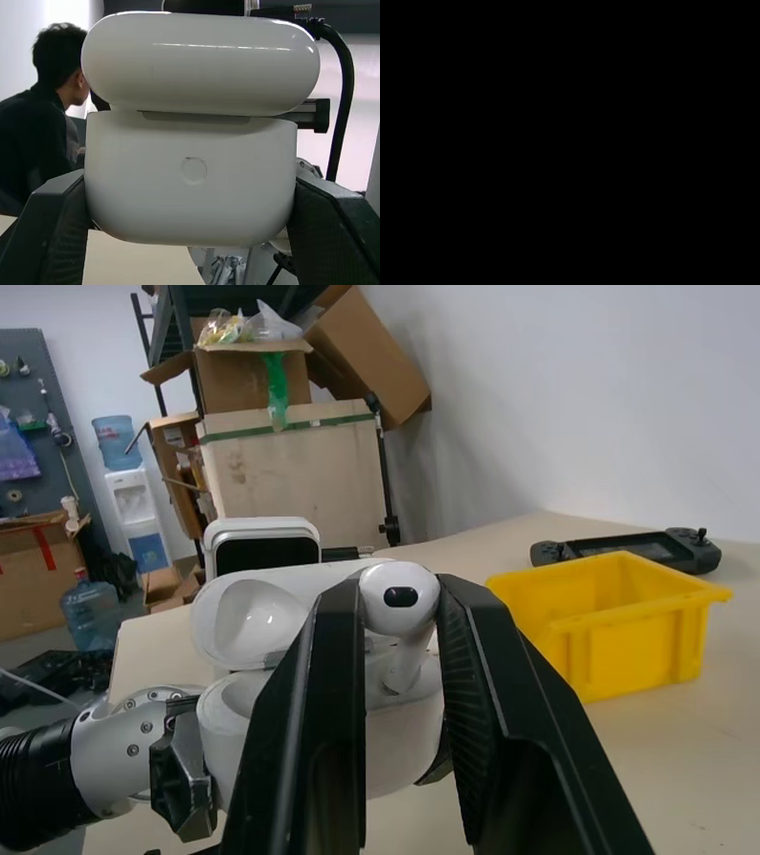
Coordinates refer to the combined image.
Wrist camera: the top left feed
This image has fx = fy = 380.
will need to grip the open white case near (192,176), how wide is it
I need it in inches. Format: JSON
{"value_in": 1.9}
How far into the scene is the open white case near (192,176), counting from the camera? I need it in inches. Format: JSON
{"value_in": 3.4}
